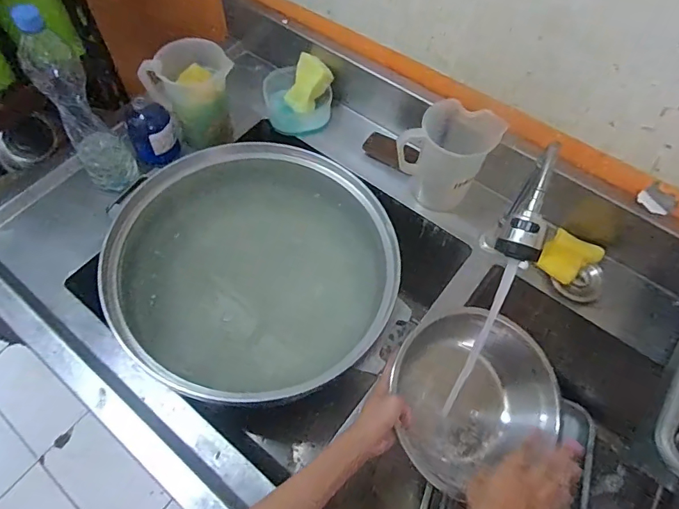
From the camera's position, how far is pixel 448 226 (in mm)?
827

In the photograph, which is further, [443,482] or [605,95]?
[605,95]

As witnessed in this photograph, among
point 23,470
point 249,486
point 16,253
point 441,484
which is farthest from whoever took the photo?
point 23,470

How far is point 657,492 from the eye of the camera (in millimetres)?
832

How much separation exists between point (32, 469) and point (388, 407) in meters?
1.310

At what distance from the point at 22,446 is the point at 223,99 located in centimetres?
125.7

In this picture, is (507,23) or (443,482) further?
(507,23)

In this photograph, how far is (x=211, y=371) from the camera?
0.799 meters

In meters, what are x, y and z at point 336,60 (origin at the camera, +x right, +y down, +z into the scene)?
(-0.007, -0.378, 0.873)

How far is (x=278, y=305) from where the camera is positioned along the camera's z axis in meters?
0.842

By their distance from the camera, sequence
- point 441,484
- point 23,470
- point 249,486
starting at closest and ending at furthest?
point 441,484
point 249,486
point 23,470

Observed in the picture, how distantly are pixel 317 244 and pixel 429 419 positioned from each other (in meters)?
0.370

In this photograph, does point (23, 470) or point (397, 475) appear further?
point (23, 470)

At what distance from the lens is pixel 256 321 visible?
0.831 metres

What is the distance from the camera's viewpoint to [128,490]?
1.262 m

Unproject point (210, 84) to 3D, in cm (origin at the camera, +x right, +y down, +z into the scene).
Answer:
(-22.6, -29.9, 77.5)

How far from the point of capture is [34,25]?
54.9cm

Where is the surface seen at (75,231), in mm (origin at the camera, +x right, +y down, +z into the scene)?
(-457, -40, 755)

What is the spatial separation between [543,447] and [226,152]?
2.179ft

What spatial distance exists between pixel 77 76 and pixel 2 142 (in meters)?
0.667

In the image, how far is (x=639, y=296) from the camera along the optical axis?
0.749m

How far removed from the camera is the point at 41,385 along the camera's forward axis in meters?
1.418

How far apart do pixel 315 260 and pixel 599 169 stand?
1.611 ft
